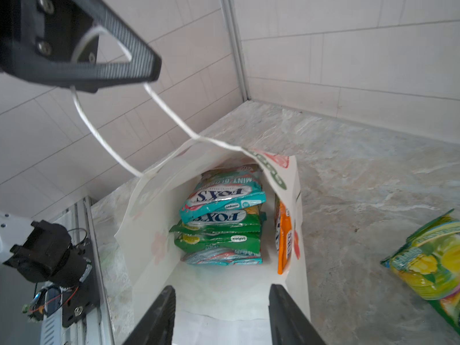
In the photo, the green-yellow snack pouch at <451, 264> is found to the right of the gripper.
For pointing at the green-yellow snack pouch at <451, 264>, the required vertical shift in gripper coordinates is down.
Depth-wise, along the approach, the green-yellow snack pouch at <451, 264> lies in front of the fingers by 4.4 inches.
